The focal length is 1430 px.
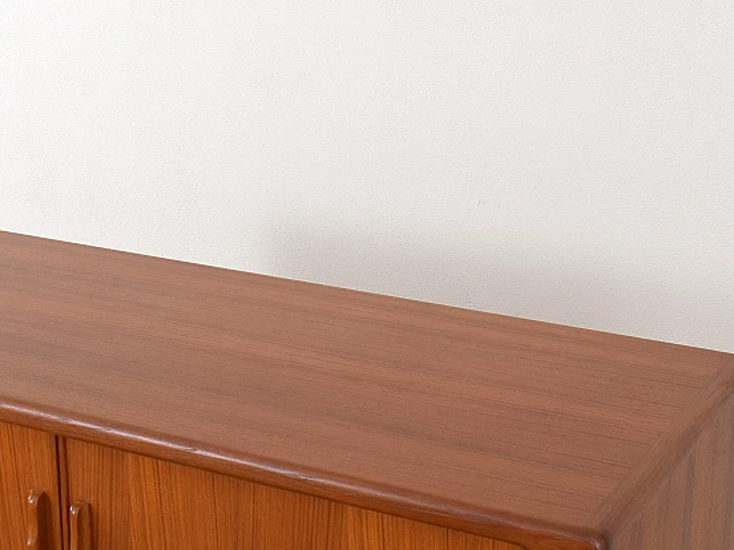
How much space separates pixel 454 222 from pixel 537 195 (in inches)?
5.8

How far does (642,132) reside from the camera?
2.03 m

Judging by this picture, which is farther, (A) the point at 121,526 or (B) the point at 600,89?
(B) the point at 600,89

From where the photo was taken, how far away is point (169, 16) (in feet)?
7.72

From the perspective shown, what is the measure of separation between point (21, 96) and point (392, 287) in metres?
0.78

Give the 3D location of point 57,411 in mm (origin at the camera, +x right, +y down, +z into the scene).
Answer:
(-314, 138, 1450)

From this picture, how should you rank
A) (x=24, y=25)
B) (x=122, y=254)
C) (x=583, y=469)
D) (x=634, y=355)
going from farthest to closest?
(x=24, y=25), (x=122, y=254), (x=634, y=355), (x=583, y=469)

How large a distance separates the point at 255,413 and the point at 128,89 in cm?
112

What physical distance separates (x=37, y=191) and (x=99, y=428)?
1245 mm

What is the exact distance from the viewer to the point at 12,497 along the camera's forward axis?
5.01ft

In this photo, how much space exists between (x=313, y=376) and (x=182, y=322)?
0.77 feet

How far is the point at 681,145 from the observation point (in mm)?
2012

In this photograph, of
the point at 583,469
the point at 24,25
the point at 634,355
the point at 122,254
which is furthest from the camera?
the point at 24,25

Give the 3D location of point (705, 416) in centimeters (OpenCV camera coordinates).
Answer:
(34, 14, 146)

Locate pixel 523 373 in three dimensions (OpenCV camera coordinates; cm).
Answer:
(17, 11, 155)

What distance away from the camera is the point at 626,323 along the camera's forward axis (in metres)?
2.12

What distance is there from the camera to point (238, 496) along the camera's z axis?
1391 millimetres

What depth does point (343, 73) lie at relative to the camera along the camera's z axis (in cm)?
223

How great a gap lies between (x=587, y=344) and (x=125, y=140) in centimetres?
111

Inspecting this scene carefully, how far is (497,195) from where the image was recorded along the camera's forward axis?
2166 millimetres

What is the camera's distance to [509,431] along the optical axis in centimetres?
141

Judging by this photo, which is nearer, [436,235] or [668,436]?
[668,436]
